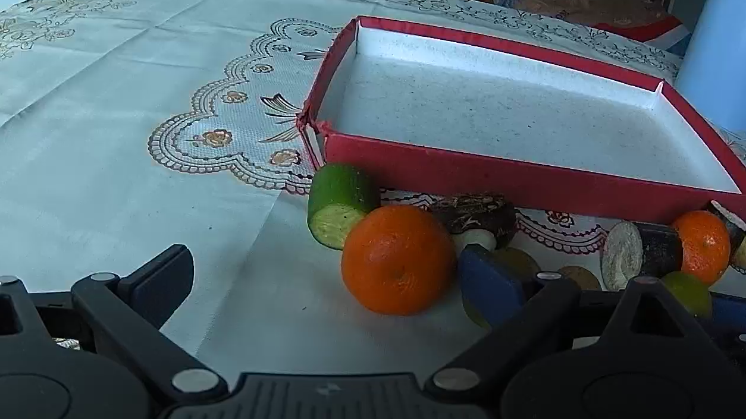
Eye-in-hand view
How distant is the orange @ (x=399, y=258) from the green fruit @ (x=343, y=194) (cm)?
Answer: 4.2
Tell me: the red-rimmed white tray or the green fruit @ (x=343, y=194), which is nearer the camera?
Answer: green fruit
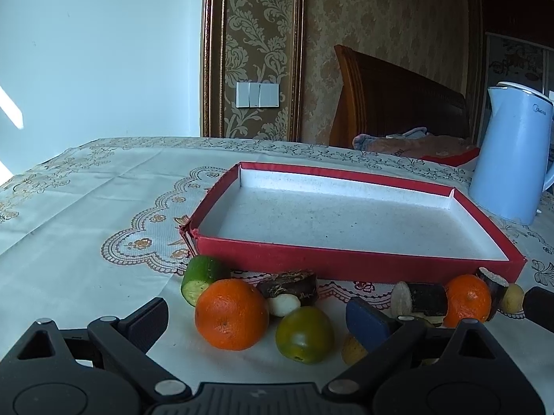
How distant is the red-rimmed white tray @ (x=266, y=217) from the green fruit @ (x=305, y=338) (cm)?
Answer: 18.5
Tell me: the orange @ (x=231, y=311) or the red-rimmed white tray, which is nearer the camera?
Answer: orange
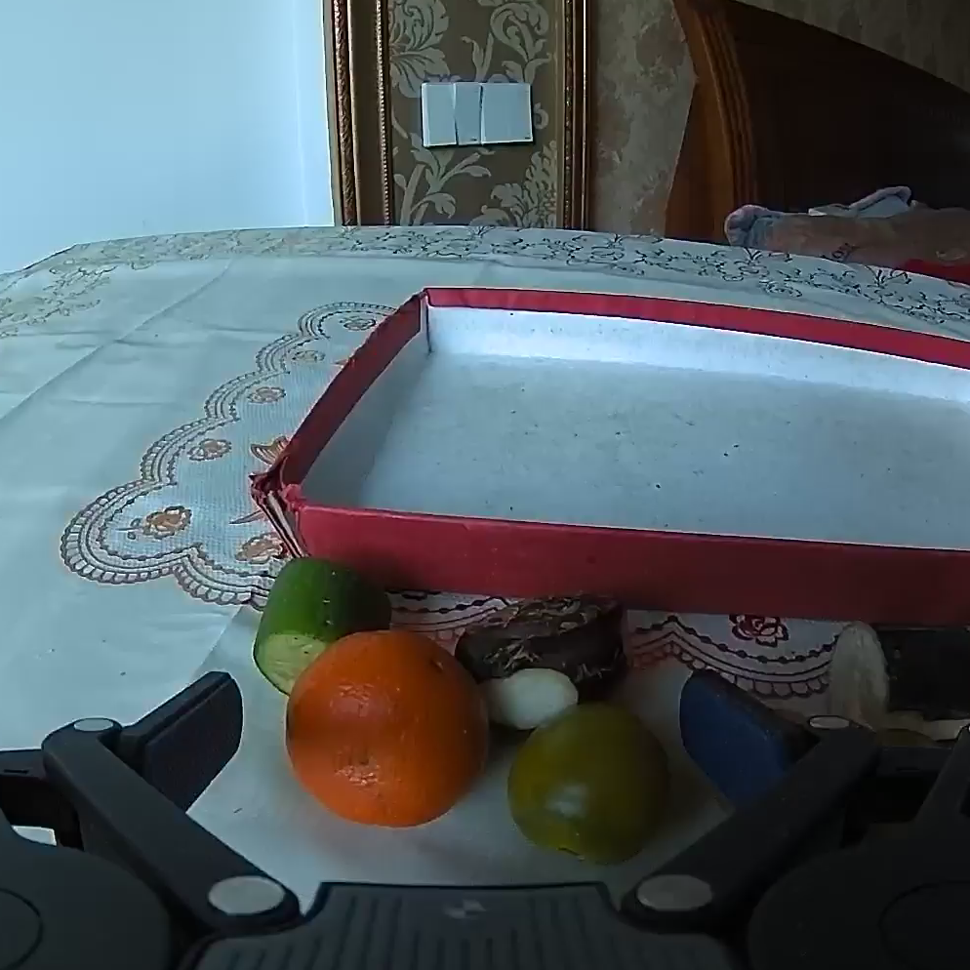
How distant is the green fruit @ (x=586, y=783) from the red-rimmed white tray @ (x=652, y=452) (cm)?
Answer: 17.9
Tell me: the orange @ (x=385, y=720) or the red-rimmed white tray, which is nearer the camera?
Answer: orange
